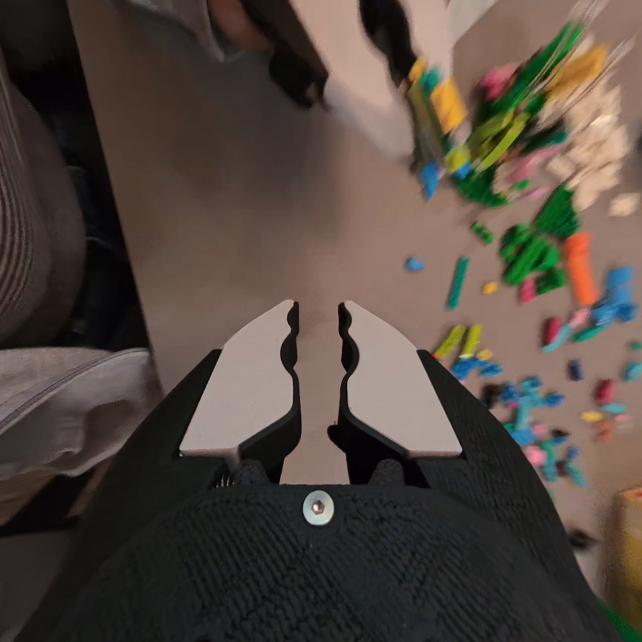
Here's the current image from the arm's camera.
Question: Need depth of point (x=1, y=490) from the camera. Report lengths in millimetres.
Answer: 775 mm

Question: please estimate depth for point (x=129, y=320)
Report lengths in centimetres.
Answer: 30.1 cm

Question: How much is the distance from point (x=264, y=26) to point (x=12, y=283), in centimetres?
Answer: 15.2 cm

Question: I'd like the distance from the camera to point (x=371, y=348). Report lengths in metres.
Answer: 0.095 m

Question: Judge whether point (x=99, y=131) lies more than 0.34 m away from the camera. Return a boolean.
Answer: false

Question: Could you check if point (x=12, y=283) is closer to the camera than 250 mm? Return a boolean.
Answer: true

